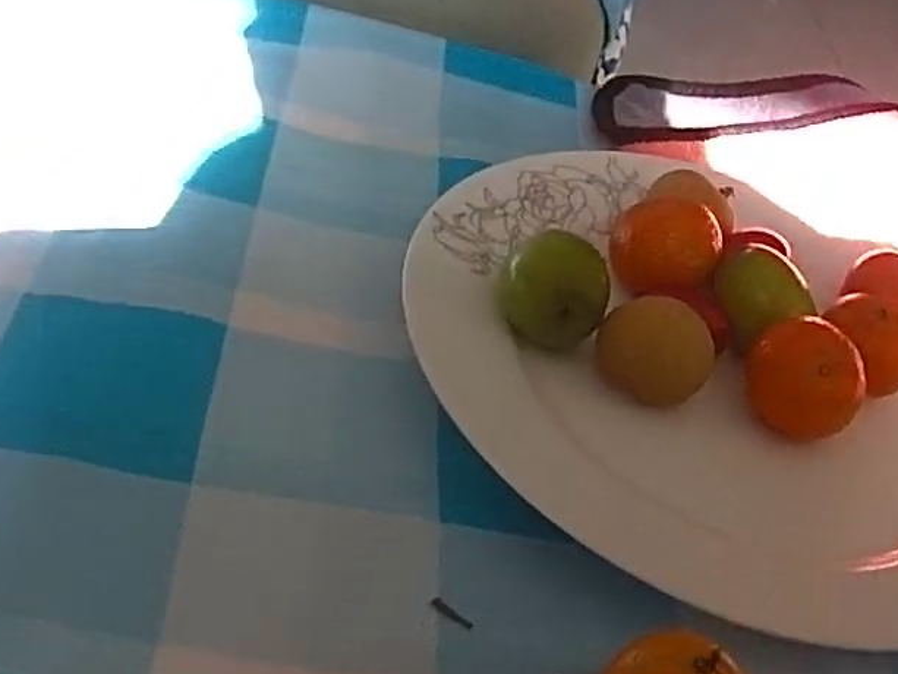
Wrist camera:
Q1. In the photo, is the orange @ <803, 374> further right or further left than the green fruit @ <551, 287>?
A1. right

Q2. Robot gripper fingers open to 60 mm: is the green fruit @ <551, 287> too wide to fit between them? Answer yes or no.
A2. no

